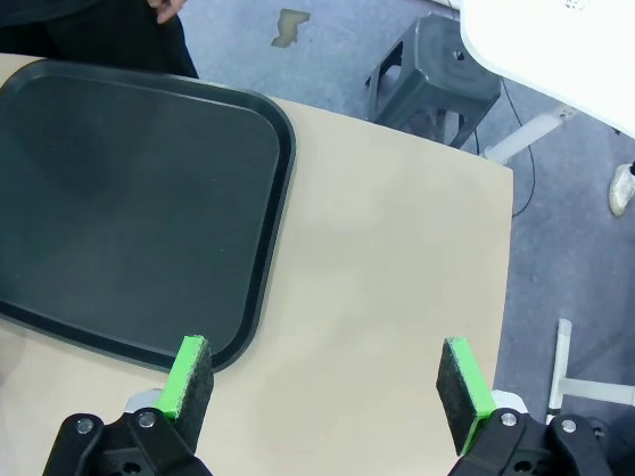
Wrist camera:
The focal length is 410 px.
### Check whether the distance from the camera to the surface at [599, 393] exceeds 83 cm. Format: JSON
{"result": true}

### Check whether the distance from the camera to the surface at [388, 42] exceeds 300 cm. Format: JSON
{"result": false}

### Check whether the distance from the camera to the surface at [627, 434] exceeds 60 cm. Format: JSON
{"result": true}

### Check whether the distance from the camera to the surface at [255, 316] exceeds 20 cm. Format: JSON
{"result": true}

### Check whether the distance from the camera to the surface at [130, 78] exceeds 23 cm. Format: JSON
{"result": true}

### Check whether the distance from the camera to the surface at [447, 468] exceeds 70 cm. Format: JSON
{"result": false}

